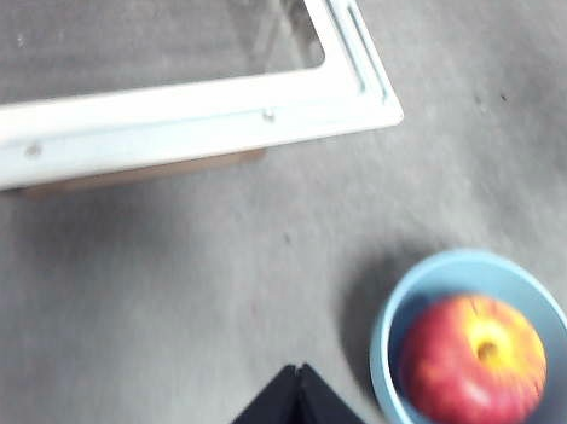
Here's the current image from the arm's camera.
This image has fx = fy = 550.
how far ahead along the gripper direction is the apple seen at (x=472, y=366)
a. 13.5 cm b. 27.4 cm
a. 13.5 cm
Left or right: where is the apple seen at (x=472, y=366) relative to the jaws?
a. right b. left
a. right
